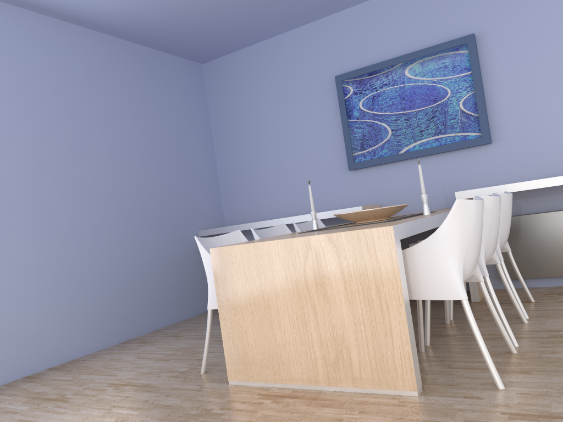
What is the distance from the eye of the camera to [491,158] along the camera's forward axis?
3996 mm

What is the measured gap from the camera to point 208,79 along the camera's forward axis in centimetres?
547

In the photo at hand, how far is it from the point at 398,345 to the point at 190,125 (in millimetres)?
3755

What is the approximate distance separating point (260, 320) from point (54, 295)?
6.52ft

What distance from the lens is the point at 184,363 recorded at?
122 inches

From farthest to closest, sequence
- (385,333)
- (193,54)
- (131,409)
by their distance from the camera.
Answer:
(193,54) → (131,409) → (385,333)

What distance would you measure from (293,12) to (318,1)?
0.87 ft

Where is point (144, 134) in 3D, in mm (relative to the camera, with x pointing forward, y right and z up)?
(4608, -1291, 725)

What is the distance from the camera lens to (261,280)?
7.90ft

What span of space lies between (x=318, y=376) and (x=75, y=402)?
1.35 m

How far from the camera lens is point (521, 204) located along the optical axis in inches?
153

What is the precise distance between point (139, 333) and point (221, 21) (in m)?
2.89

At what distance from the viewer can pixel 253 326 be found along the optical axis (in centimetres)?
245

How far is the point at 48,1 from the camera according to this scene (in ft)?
12.1

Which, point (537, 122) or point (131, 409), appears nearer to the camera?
point (131, 409)

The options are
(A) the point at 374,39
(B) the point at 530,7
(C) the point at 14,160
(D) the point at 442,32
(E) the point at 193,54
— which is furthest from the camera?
(E) the point at 193,54

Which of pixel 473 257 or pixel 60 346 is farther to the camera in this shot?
pixel 60 346

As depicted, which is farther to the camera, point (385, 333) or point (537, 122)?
point (537, 122)

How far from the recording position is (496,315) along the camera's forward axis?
241cm

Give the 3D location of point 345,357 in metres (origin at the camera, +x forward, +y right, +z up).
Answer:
(2.19, 0.29, -0.66)

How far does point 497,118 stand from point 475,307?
1.56 metres

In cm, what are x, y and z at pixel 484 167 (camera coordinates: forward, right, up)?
(402, 168, 36)

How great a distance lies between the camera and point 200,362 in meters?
3.07
